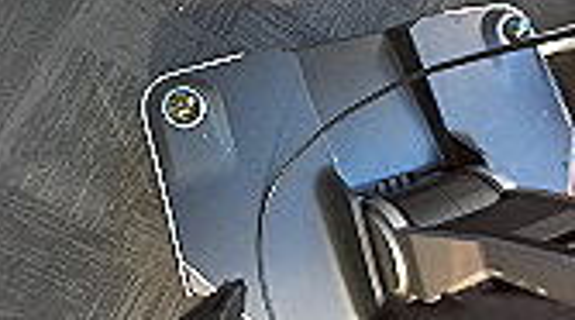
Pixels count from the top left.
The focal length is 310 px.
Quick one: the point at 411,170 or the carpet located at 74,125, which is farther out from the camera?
the carpet located at 74,125
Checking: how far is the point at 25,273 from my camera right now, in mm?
592 millimeters
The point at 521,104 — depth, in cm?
49 centimeters
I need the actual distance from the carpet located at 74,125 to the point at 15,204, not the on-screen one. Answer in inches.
7 inches
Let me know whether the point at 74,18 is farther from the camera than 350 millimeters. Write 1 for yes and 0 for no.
1
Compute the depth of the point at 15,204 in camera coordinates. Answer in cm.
59 centimeters
